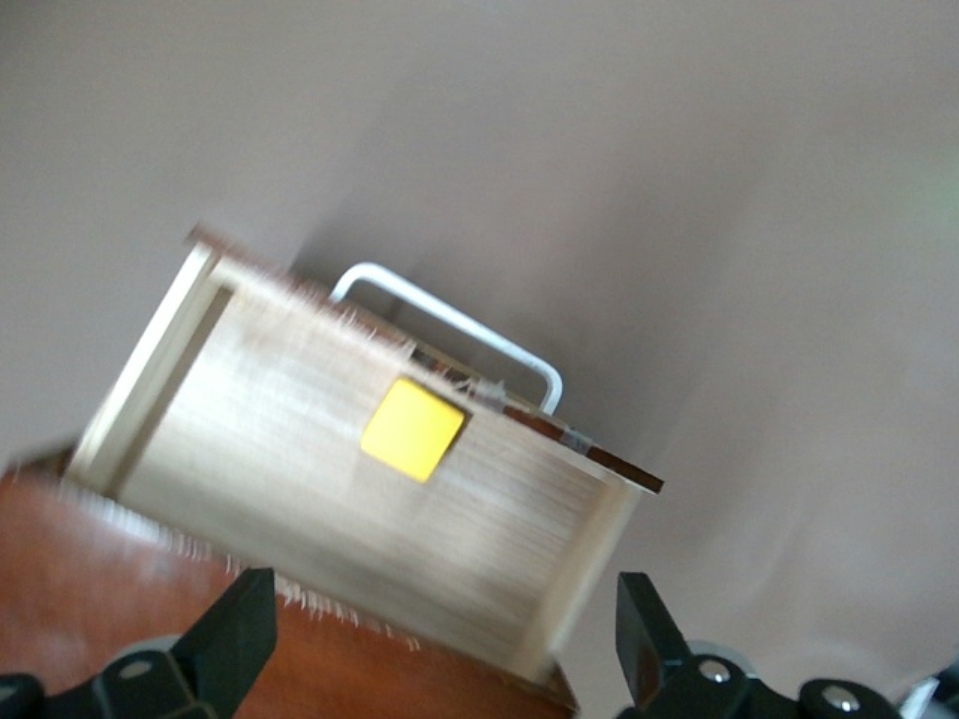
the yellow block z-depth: 38.6 centimeters.
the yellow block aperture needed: 5.3 centimeters.
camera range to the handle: 51.7 centimeters.
